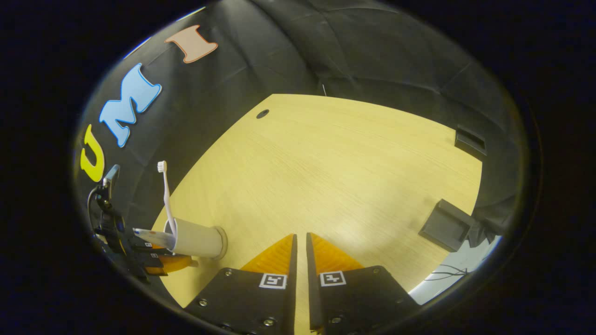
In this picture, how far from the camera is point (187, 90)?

approximately 0.371 metres

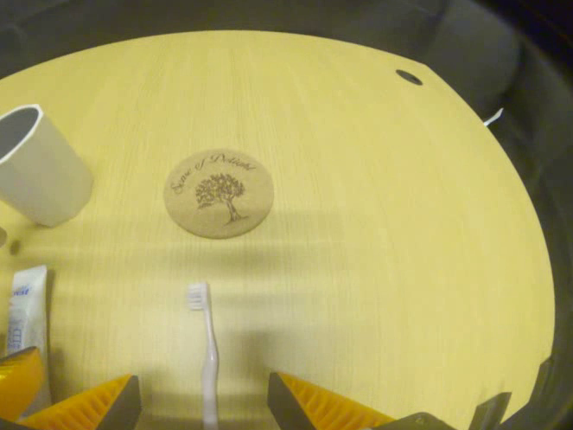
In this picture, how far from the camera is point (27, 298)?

approximately 0.148 metres

